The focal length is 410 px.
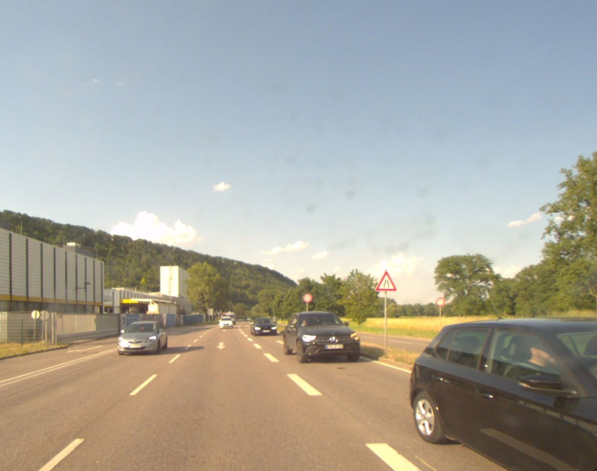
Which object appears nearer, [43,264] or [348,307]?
[43,264]

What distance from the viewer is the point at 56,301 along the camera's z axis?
125 feet

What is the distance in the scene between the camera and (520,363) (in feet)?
16.9

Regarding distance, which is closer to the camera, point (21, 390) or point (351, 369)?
point (21, 390)

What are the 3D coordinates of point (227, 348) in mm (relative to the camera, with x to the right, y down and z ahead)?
(-3673, 5657, 19747)

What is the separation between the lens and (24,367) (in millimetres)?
12470

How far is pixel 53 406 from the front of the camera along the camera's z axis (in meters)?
6.72

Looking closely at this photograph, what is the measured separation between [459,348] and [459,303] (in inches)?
1092

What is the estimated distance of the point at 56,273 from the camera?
38837 millimetres

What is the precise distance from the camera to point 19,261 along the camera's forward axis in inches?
1286

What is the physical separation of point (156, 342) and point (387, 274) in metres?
9.61

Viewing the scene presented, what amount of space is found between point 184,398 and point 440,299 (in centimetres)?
2601

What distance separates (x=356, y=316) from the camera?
211 feet

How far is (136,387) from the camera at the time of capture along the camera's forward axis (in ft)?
28.6

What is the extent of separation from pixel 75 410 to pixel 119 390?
2.02 m

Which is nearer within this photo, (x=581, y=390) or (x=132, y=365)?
(x=581, y=390)

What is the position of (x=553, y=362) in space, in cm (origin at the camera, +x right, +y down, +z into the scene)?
(246, 131, 444)

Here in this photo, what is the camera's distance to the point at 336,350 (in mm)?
12710

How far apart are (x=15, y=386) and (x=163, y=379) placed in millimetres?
3803

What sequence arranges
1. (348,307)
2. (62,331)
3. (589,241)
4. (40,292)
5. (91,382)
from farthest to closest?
1. (589,241)
2. (348,307)
3. (40,292)
4. (62,331)
5. (91,382)

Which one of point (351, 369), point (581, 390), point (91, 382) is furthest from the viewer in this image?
point (351, 369)

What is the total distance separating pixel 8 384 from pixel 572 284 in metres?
102

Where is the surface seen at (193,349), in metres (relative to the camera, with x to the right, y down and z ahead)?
(-5.37, 5.64, 19.17)
